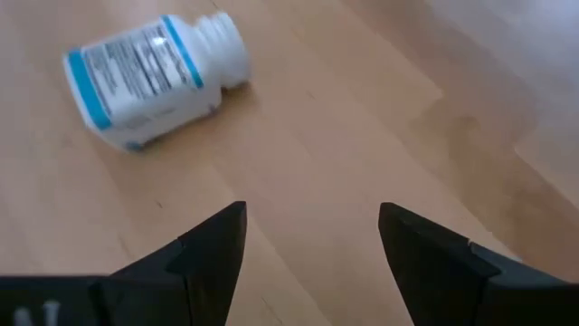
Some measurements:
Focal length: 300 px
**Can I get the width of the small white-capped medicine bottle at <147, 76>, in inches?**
About 2 in, judging by the image.

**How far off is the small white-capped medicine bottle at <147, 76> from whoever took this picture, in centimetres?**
I'd say 14 cm.

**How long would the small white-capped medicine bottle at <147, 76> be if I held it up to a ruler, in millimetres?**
Somewhere around 82 mm.

